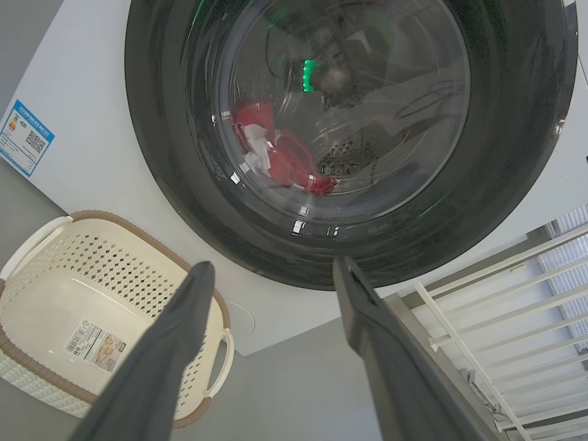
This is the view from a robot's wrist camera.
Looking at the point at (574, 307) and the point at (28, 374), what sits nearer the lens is the point at (28, 374).
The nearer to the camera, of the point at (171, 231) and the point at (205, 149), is the point at (205, 149).
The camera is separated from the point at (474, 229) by 0.362 m.
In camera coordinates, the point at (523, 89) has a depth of 0.288 m.
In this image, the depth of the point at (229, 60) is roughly 0.337 m.
